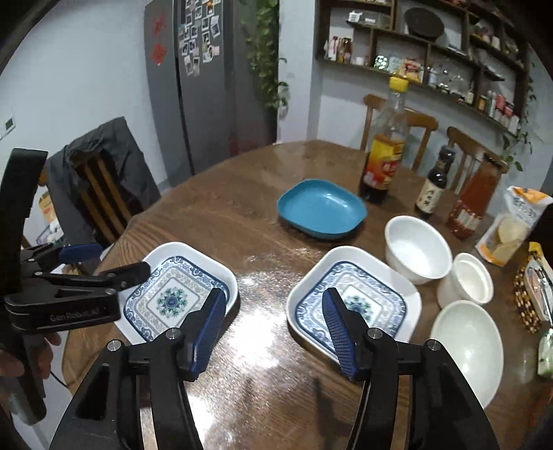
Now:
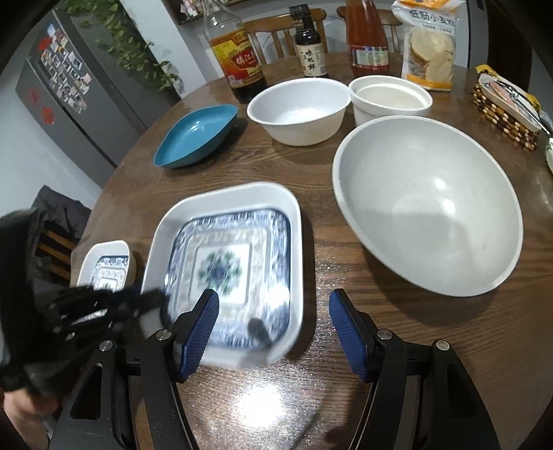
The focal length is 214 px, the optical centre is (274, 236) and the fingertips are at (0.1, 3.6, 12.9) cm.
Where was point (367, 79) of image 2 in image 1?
[466, 255]
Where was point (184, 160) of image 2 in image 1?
[314, 232]
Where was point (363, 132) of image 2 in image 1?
[452, 308]
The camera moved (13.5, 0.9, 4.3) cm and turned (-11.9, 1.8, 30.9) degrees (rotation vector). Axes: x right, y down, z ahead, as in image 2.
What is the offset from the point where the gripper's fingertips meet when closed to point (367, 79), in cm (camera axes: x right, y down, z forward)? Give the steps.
In image 1: (466, 255)
Lens distortion: too large to triangulate
Depth by eye ≈ 16.7 cm
Right of the camera ≈ 10.0 cm
Down from the camera ≈ -17.0 cm
From the fingertips = (right, down, depth) - fingertips = (10.0, -17.0, 16.7) - (0.1, 3.6, 12.9) = (9.9, -20.6, 3.8) cm
Is that point where the fingertips would close? no
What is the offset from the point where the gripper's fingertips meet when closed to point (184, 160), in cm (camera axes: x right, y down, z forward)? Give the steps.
In image 1: (314, 232)
Lens distortion: too large to triangulate
Depth by eye ≈ 24.4 cm
Right of the camera ≈ -11.6 cm
Down from the camera ≈ -9.8 cm
From the fingertips = (right, down, depth) - fingertips = (-11.6, -9.8, 24.4) - (0.1, 3.6, 12.9) = (-11.7, -13.4, 11.5) cm
Is that point where the fingertips would close? no
